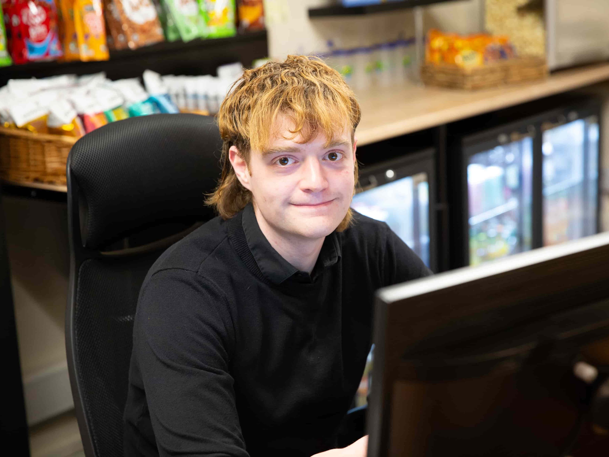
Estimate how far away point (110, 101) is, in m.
1.869
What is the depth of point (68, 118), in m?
1.770
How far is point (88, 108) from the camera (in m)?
1.823
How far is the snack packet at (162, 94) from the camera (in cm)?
202.9
